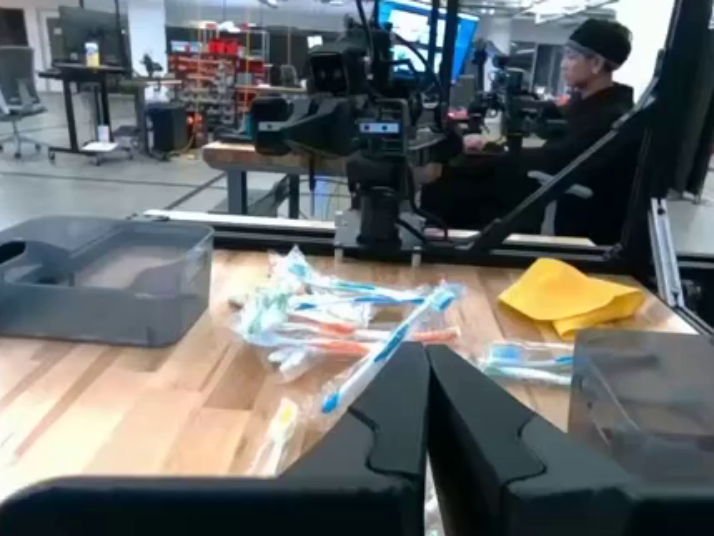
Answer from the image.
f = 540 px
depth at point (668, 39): 657 millimeters
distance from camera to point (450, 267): 745 millimeters
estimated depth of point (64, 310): 483 millimeters
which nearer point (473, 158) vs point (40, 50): point (473, 158)
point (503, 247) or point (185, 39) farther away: point (185, 39)
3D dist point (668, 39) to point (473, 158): 1168 millimeters
